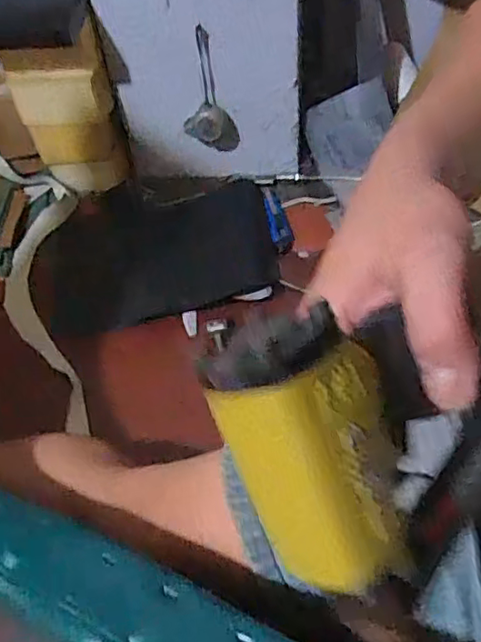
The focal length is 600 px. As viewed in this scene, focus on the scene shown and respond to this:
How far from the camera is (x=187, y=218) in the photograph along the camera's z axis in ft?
3.554

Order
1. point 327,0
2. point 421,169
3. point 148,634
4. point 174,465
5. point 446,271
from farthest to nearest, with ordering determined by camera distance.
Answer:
point 327,0
point 174,465
point 148,634
point 421,169
point 446,271

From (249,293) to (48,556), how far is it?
1.848 ft

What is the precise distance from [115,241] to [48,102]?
25.4cm

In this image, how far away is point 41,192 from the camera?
1112 mm

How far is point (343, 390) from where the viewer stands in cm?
20.1

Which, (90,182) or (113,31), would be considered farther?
(90,182)

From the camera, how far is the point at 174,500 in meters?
0.499

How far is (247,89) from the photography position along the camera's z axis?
3.288ft

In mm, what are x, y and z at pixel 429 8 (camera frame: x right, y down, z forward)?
(328, -542, 1016)

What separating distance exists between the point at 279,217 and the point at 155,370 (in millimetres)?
337

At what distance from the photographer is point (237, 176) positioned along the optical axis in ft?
3.600

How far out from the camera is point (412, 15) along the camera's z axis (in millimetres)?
1019

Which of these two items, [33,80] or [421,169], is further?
[33,80]

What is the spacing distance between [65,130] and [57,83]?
0.094m

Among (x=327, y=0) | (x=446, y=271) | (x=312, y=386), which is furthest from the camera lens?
(x=327, y=0)

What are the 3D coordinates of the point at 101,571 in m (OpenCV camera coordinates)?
(-0.090, 0.161, 0.392)

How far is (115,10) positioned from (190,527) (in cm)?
79.5

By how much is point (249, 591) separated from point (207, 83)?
798 millimetres

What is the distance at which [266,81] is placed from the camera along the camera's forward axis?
995mm

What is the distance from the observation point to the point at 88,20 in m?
0.896

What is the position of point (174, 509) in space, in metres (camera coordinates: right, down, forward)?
(-0.054, 0.153, 0.493)

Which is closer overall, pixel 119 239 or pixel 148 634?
pixel 148 634
